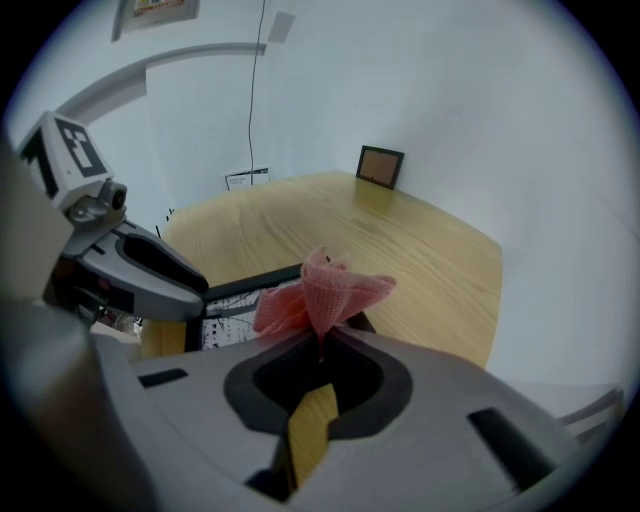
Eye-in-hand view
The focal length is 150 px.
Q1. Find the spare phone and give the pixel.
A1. I can't tell, because I don't see any spare phone.

